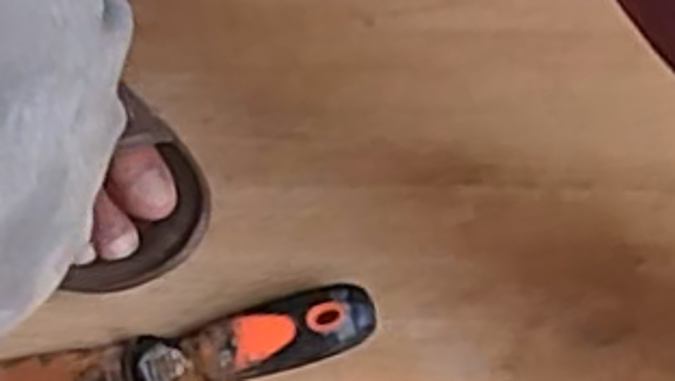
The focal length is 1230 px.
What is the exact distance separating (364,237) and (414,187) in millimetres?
35

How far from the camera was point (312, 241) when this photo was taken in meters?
0.587

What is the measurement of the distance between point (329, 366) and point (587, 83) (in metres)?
0.186

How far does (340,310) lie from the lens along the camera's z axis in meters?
0.556

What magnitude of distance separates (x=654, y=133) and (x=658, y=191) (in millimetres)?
28

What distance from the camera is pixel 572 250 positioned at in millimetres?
591

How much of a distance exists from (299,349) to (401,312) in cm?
5.6

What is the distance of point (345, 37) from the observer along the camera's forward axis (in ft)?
2.019

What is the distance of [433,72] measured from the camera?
1.999 feet

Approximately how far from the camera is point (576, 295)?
58.6 cm

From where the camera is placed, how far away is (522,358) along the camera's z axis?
1.897 ft

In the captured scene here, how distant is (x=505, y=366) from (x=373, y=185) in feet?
0.345

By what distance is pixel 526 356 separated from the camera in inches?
22.77

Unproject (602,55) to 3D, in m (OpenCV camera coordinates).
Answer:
(0.129, -0.066, 0.606)

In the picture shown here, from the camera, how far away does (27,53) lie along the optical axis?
7.42 inches

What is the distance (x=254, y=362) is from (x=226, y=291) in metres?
0.041

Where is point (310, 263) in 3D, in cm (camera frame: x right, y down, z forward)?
(-1.3, 3.4, 58.4)

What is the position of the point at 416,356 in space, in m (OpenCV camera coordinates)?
(0.036, 0.077, 0.576)
